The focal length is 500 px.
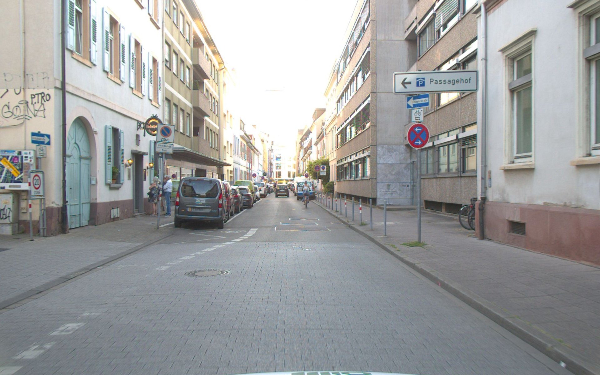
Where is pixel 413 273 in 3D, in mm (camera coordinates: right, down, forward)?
(1936, 1505, 8955)

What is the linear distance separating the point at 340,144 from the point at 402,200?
707 inches

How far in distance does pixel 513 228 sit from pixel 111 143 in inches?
536

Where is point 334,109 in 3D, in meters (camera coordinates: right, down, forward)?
(3.20, -7.71, 54.72)

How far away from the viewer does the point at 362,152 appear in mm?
34208

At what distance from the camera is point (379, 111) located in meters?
30.8

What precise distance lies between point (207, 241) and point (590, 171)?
381 inches

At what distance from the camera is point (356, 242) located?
13956 millimetres

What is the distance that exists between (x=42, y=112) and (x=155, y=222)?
6398mm

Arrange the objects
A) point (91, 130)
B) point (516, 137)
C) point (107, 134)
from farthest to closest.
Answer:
1. point (107, 134)
2. point (91, 130)
3. point (516, 137)

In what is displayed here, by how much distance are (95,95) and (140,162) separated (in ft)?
18.4

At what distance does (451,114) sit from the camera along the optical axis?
2183 cm

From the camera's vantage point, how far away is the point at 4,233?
1344 cm

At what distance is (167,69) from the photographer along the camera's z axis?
27.1 meters

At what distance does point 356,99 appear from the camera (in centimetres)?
3697

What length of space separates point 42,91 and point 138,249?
16.9 ft

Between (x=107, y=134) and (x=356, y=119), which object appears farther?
(x=356, y=119)

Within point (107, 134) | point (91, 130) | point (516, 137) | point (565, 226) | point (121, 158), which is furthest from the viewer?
point (121, 158)

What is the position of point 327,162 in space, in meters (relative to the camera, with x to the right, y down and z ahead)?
(2.75, -2.59, 61.03)

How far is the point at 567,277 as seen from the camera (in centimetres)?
747

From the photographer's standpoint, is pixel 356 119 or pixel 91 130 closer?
pixel 91 130

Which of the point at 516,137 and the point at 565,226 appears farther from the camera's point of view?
the point at 516,137

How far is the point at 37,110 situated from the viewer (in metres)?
13.5
